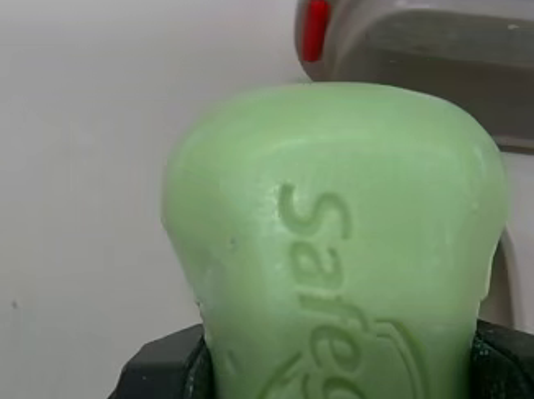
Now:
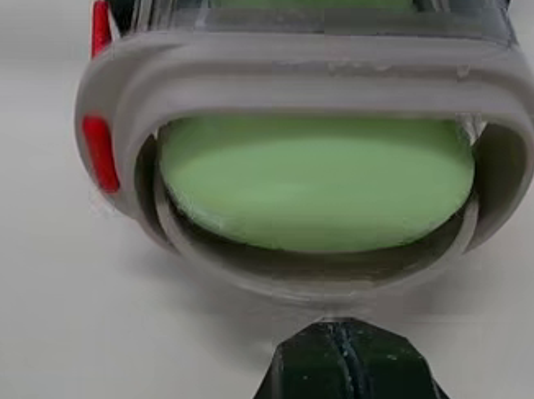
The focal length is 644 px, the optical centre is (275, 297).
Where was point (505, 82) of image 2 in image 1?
moved
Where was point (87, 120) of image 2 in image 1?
moved
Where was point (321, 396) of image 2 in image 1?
on the gripper
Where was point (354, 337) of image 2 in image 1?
on the gripper
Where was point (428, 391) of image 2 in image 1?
on the gripper
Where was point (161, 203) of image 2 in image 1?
moved
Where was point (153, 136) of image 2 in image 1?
moved
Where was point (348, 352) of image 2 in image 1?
on the gripper
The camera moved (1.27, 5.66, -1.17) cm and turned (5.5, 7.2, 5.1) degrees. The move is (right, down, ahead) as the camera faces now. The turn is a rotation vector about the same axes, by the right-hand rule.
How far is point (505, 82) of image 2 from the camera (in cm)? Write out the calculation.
Match in image 1: it moved, so can't triangulate
Estimated depth ≈ 9.1 cm
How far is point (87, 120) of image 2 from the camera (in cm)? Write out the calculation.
Match in image 1: it moved, so can't triangulate
Estimated depth ≈ 9.9 cm
